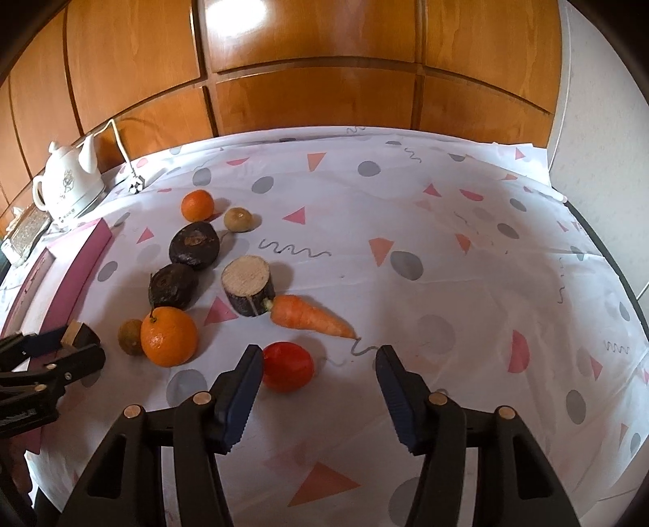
How far is the tomato near 288,367 away from the big orange near 168,337? (Unit: millimetres) Just the number.
75
How far is the carrot near 310,316 away from point 340,454? (Unit: millimetres) Just the number.
85
How far is point 367,460 away from point 445,341? (Unit: millimetres) Just the number.
92
How far is point 332,131 away from point 251,474? (Unit: millimetres) Just the number.
478
